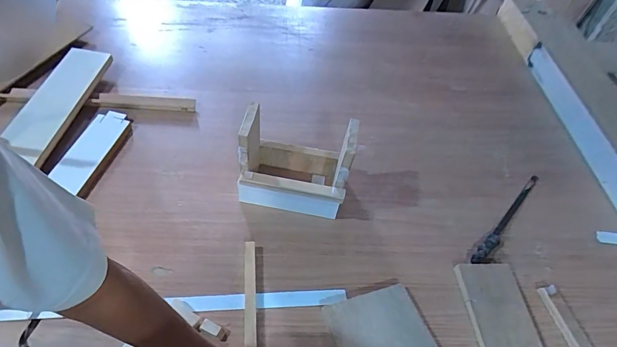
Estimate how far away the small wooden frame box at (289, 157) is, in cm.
73.7
